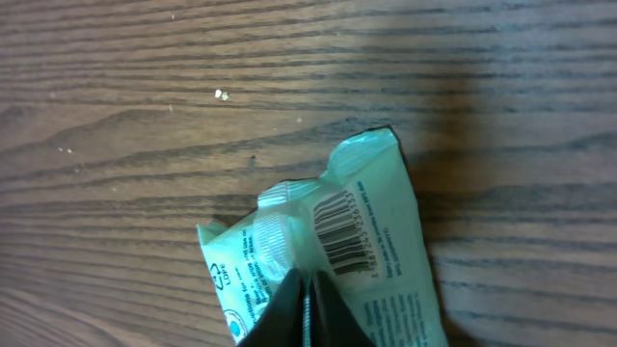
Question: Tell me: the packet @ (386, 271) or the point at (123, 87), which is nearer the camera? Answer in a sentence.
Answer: Comparing the packet @ (386, 271) and the point at (123, 87), the smaller distance from the camera belongs to the packet @ (386, 271).

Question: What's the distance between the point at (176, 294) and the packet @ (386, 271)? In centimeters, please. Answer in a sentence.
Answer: As the crow flies, the point at (176, 294) to the packet @ (386, 271) is 10.8 cm.

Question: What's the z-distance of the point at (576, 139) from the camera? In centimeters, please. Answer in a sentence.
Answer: The estimated depth of the point at (576, 139) from the camera is 8.4 cm.

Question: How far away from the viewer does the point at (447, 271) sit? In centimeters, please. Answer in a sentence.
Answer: Relative to the camera, the point at (447, 271) sits at a depth of 10.3 cm.

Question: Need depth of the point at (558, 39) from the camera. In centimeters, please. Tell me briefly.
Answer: The depth of the point at (558, 39) is 8.1 cm.

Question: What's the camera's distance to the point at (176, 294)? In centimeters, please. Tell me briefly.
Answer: The point at (176, 294) is at a depth of 15.0 cm.

